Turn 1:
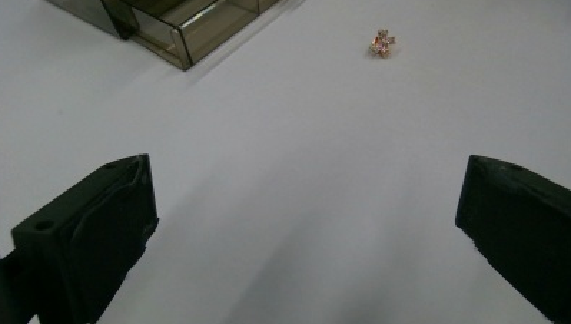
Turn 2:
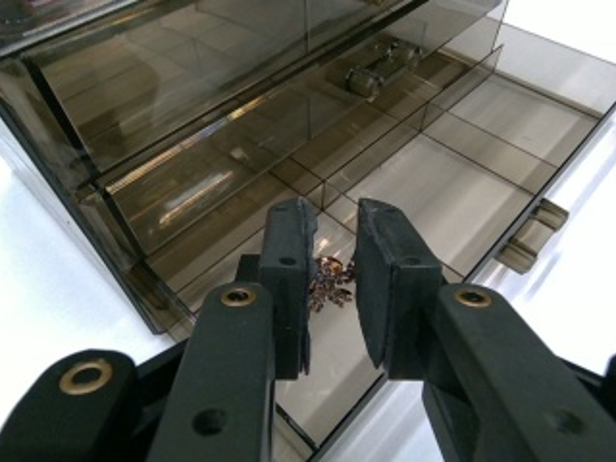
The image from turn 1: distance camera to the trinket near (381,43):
204 mm
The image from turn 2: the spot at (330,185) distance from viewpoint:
192 mm
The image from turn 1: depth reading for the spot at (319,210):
148 mm
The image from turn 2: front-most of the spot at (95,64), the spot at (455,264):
the spot at (95,64)
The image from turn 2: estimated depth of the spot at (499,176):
195 mm
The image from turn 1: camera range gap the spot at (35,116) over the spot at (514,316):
80 mm
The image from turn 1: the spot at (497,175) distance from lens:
76 mm
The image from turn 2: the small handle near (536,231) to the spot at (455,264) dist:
31 mm
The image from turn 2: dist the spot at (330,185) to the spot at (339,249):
35 mm
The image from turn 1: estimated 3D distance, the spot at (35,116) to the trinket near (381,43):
229 mm
